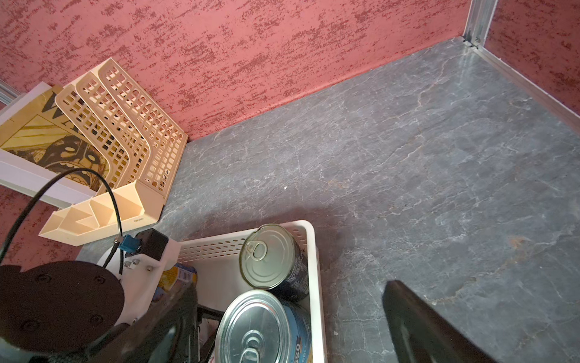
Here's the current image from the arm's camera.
Tell me how much farther the gripper must advance to line up with the silver-topped can located at (272,260). Answer: approx. 11.4cm
Where's the silver-topped can located at (272,260) relative to the claw, left or right? Answer: left
